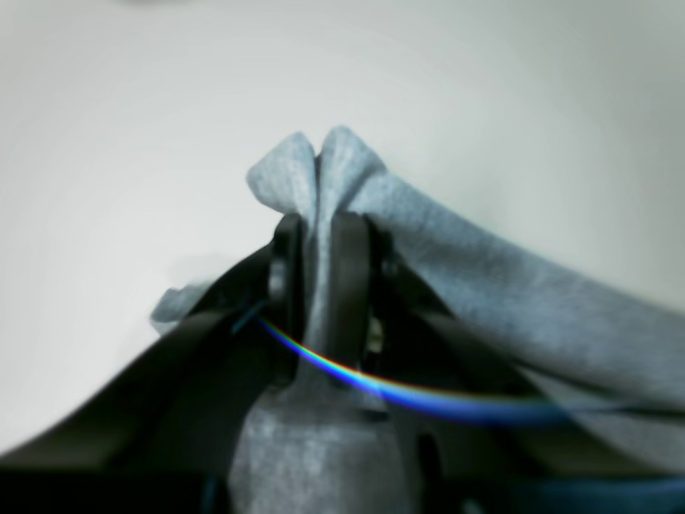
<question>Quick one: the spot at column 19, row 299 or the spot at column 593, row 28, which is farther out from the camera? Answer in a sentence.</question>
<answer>That's the spot at column 593, row 28.</answer>
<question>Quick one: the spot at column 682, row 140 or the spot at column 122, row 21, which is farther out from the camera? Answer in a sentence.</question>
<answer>That's the spot at column 682, row 140.</answer>
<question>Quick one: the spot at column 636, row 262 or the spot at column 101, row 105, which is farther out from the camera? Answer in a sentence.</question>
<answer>That's the spot at column 636, row 262.</answer>
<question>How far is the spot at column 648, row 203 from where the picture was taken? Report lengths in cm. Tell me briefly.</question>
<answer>Close to 26.3 centimeters.</answer>
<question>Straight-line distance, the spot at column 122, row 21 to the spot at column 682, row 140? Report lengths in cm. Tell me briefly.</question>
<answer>approx 37.2 centimeters</answer>
